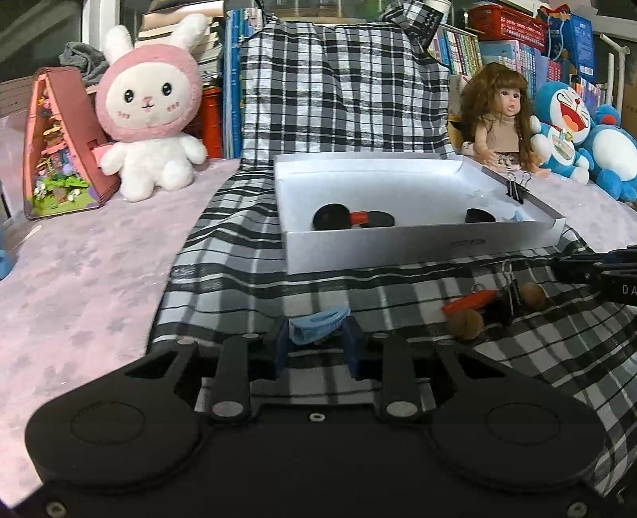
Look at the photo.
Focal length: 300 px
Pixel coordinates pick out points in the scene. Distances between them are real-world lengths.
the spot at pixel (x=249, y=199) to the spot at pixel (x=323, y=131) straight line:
21.1 cm.
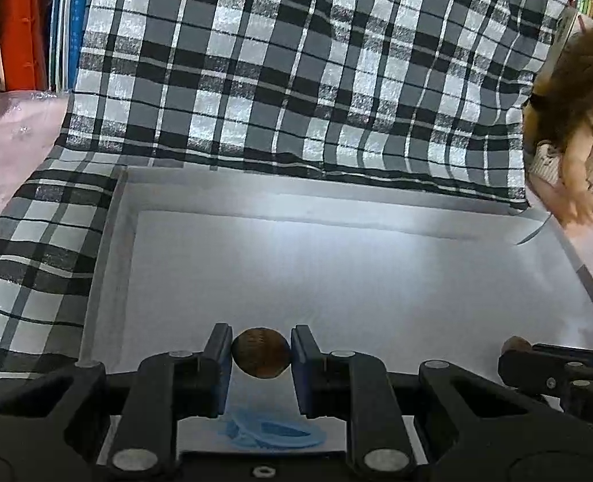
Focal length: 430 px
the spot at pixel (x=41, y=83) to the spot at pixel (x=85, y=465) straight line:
33.8 cm.
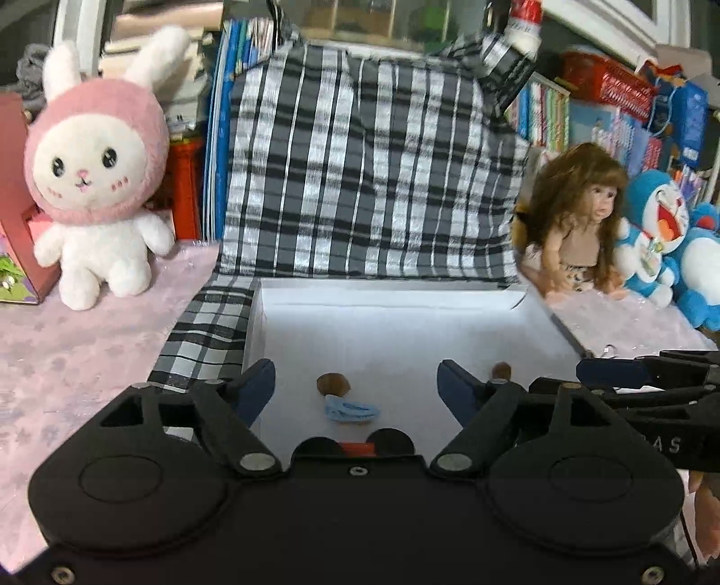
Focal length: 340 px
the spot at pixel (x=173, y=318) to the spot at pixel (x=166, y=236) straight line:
11.2 cm.
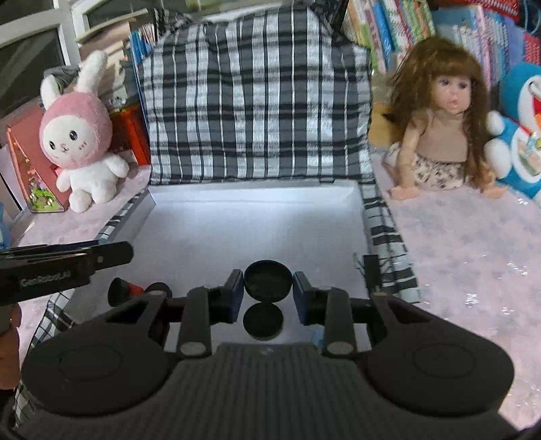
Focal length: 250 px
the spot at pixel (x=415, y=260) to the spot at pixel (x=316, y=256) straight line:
11.2 cm.
